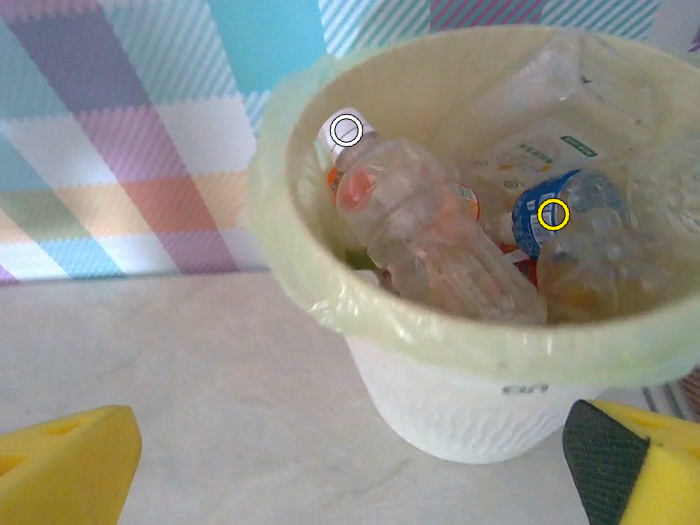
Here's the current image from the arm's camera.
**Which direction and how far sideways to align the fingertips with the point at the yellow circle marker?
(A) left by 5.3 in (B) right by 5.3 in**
B

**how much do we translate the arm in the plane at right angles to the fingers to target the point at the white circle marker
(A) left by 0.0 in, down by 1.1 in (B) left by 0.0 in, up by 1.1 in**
B

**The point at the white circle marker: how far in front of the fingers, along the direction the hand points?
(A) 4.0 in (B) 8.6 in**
B

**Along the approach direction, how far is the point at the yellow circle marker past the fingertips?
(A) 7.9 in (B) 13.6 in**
A

